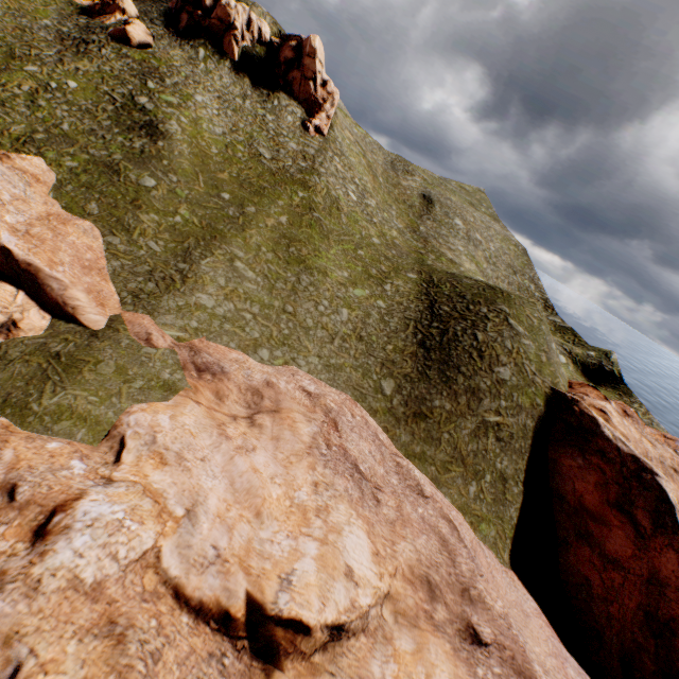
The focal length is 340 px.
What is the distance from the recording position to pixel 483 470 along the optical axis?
26.2 metres

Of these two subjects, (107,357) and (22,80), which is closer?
(107,357)

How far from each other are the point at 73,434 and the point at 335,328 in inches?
734

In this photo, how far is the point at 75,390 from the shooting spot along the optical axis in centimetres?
1733

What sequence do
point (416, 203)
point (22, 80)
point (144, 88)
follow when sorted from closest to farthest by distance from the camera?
point (22, 80), point (144, 88), point (416, 203)

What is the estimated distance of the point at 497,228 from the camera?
232 feet

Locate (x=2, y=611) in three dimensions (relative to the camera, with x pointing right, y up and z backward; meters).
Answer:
(-9.97, -8.05, -10.05)

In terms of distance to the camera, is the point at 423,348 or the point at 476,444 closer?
the point at 476,444

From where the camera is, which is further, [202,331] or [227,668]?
[202,331]

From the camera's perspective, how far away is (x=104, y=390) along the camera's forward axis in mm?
17969

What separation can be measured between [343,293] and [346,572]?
22.1 metres

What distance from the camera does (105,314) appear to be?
20.7m

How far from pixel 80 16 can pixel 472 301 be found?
184 ft

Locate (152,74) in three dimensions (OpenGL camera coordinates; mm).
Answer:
(-20580, 29092, -37312)

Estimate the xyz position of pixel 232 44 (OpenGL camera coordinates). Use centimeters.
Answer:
(-1351, 3745, -4303)

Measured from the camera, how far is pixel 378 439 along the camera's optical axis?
23297mm

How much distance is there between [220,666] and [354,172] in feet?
169

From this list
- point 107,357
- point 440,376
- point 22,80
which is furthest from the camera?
point 22,80

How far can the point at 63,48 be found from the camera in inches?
1382

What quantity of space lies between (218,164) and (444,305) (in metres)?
27.4

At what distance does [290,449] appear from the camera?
19594 millimetres

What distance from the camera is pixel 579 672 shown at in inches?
789

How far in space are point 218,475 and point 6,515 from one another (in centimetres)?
759
